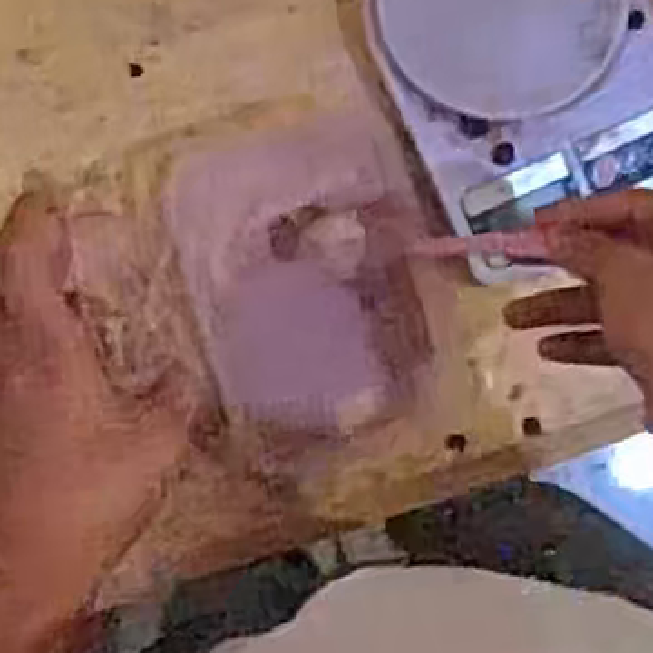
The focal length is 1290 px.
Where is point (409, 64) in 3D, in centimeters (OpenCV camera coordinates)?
(4.2, -13.6, 66.8)

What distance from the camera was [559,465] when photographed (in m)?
0.694

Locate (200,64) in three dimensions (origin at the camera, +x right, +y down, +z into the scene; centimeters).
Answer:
(-6.8, -14.2, 69.0)

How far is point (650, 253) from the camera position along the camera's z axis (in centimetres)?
50.7

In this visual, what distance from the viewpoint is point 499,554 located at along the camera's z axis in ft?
2.284

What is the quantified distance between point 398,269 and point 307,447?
0.345ft

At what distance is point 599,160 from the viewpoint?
67.2cm

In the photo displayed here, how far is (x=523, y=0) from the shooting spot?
66.4 cm

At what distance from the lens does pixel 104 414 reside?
47.8 cm

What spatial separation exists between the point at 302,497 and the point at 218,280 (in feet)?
0.407

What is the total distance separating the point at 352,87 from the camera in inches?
27.10

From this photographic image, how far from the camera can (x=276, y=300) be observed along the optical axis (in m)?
0.671

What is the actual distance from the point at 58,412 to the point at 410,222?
260 millimetres

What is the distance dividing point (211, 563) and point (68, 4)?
1.014 ft

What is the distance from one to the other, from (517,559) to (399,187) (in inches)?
8.08

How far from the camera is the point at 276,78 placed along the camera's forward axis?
27.24 inches

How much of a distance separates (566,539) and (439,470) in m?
0.074

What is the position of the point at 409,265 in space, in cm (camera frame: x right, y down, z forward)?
(4.3, -3.2, 67.9)
